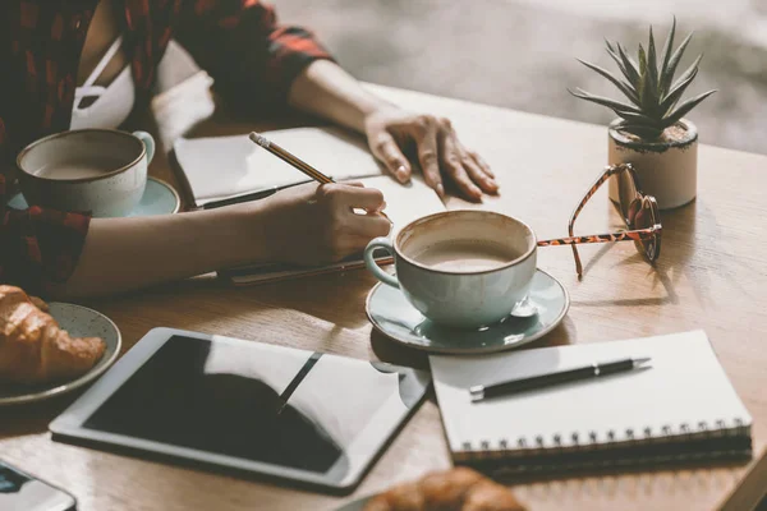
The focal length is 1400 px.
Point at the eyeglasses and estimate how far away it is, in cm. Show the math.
Pixel: (629, 212)
Edge pixels: (538, 245), (655, 199)
Apparent size = √((655 − 538)² + (245 − 199)²) = 126 px
True size ≈ 10.4 cm
Distance from the camera = focal length × true size / apparent size = 1400 × 10.4 / 126 = 115.6 cm
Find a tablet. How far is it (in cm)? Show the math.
Pixel: (247, 408)
Edge pixels: (68, 408), (408, 415)
Apparent size = √((408 − 68)² + (415 − 408)²) = 340 px
True size ≈ 23.7 cm
Distance from the camera = focal length × true size / apparent size = 1400 × 23.7 / 340 = 97.6 cm
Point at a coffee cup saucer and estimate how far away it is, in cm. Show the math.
Pixel: (458, 339)
Edge pixels: (373, 323), (565, 313)
Apparent size = √((565 − 373)² + (323 − 313)²) = 192 px
True size ≈ 14.4 cm
Distance from the camera = focal length × true size / apparent size = 1400 × 14.4 / 192 = 105.0 cm
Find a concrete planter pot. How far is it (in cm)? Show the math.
Pixel: (660, 164)
Edge pixels: (610, 147), (697, 176)
Apparent size = √((697 − 610)² + (176 − 147)²) = 92 px
True size ≈ 7.9 cm
Distance from the camera = focal length × true size / apparent size = 1400 × 7.9 / 92 = 120.2 cm
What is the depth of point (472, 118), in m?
1.45
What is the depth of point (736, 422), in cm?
91.7
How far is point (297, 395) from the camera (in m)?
0.99
